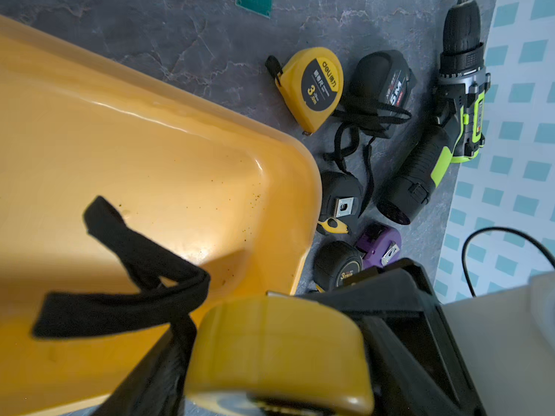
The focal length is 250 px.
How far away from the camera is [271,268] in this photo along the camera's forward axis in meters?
0.232

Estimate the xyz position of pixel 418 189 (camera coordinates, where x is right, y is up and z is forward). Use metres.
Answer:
(0.172, 0.021, 0.310)

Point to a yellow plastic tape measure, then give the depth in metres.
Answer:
(279,354), 0.070 metres

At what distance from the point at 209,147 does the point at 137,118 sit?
0.053 m

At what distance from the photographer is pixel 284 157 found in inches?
7.87

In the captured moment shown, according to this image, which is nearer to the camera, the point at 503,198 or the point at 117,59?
the point at 117,59

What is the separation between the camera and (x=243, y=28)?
7.28 inches

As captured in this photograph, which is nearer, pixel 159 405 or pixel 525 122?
pixel 159 405

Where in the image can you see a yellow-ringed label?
(349,274)

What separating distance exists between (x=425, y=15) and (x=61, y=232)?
42.2 centimetres

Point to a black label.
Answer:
(313, 87)

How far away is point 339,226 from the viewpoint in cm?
27.8

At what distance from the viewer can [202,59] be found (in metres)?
0.175

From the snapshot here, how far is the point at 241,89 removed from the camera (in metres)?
0.198

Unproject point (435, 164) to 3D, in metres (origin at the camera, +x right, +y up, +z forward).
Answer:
(0.198, 0.051, 0.317)

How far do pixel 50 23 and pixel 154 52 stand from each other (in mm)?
52

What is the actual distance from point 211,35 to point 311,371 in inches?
7.79

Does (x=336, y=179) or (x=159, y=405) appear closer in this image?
(x=159, y=405)

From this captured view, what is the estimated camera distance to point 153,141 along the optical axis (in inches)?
6.80

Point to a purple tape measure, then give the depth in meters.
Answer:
(378,243), 0.353 meters

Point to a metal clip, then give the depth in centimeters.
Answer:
(339, 201), 26.0 centimeters

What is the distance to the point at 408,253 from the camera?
0.463 metres
